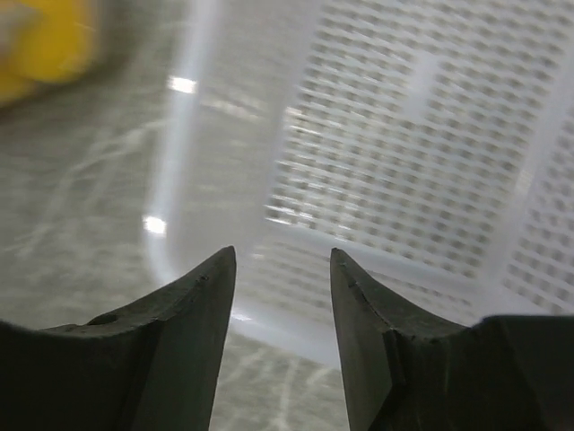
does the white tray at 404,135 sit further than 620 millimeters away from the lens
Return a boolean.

False

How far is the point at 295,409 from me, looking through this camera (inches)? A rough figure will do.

~12 inches

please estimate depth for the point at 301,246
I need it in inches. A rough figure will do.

~12 inches

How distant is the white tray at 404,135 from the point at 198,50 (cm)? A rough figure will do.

~18 centimeters

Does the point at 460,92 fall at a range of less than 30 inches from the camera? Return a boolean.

True

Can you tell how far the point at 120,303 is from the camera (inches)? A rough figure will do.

~13 inches

